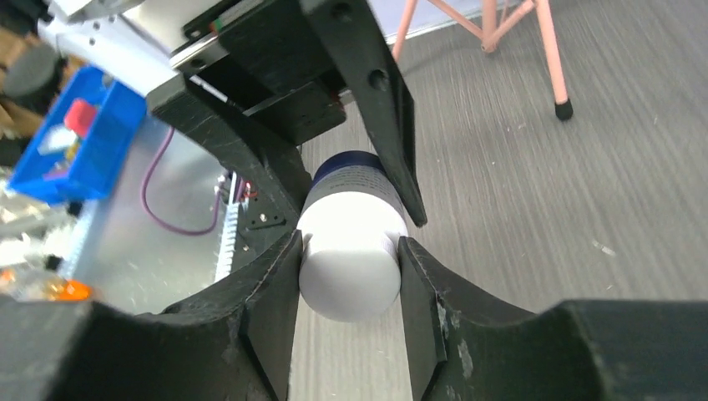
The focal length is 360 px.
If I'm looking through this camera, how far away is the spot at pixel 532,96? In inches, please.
19.7 inches
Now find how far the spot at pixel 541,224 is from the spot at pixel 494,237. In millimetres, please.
55 millimetres
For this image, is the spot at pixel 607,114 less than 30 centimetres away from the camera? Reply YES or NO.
NO
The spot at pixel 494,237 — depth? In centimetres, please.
43.1 centimetres
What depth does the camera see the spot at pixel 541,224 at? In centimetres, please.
42.0 centimetres
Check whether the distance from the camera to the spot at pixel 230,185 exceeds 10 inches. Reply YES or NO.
YES
